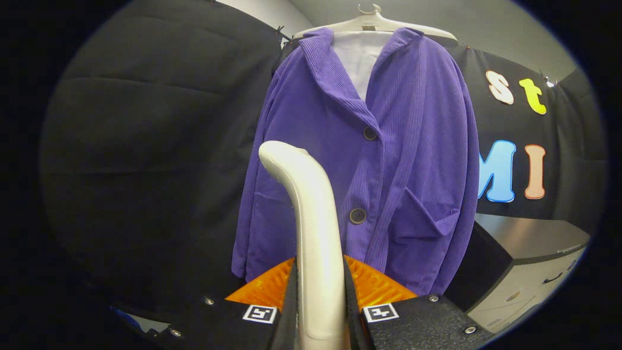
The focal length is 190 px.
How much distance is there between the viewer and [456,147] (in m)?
0.21

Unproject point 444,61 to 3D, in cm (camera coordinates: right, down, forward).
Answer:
(22.1, -22.0, 21.2)

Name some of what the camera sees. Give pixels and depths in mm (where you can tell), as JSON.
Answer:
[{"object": "jacket", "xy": [409, 154], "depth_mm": 219}, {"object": "steamer", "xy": [314, 238], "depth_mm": 121}, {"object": "hanger", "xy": [374, 23]}]

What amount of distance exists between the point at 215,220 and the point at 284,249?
0.65 metres

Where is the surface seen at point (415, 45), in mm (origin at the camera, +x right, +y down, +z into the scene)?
(173, -251, 220)

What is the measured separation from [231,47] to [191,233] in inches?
40.53

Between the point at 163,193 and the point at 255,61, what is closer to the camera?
the point at 163,193

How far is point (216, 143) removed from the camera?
780 millimetres

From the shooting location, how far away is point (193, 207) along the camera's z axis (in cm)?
73.7

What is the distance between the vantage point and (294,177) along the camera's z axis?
0.15 metres

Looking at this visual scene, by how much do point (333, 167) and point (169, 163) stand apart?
693mm

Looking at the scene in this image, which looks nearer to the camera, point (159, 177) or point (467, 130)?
point (467, 130)

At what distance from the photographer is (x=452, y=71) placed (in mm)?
210

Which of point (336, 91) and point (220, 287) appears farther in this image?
point (220, 287)

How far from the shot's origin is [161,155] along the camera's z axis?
0.59m

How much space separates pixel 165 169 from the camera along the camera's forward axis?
62.0cm

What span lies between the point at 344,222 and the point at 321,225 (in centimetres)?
12.9

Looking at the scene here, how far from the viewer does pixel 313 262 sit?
0.11 metres
